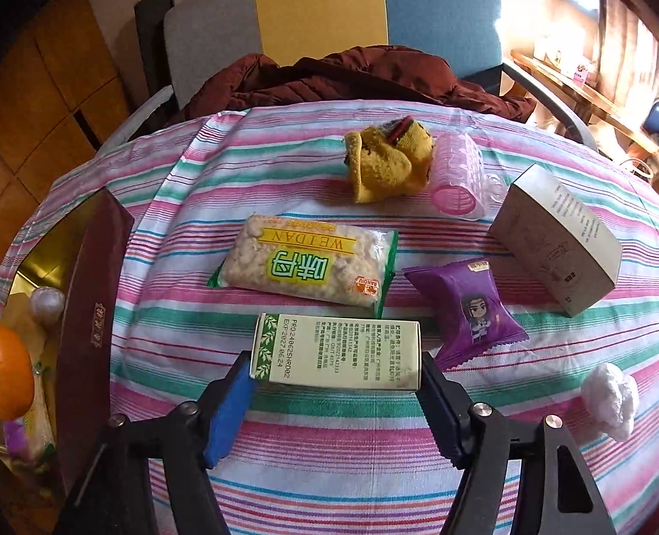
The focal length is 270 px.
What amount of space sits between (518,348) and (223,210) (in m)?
0.242

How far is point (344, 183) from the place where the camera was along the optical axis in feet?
0.693

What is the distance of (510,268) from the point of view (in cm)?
15.9

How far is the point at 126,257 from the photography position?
0.199 metres

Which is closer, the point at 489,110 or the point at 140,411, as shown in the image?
the point at 140,411

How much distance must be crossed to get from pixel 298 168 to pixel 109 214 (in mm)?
188

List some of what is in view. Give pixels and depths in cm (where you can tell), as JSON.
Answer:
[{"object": "white crumpled wad", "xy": [611, 399]}, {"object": "grey carton", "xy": [556, 241], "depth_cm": 12.4}, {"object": "purple candy pouch", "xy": [466, 310], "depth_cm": 11.9}, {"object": "rice snack packet", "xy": [309, 267], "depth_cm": 14.8}, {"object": "green-printed small box", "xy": [339, 351], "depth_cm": 10.2}, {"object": "pink hair roller", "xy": [459, 183], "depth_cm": 15.2}]

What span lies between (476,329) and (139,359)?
0.212 metres

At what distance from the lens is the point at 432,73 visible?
0.339m

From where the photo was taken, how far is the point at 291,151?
240 millimetres

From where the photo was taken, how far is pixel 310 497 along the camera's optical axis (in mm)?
98

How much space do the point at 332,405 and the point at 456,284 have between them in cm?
9.1

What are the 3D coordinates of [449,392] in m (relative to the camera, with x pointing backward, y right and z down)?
(-0.077, 0.041, 0.042)

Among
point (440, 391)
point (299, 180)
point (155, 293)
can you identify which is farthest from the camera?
point (299, 180)

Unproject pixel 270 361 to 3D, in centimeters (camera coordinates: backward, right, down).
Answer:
(-10.1, -2.4, 3.8)

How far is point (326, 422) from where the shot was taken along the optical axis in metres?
0.121

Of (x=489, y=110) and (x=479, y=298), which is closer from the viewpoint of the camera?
(x=479, y=298)

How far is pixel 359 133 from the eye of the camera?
7.31 inches
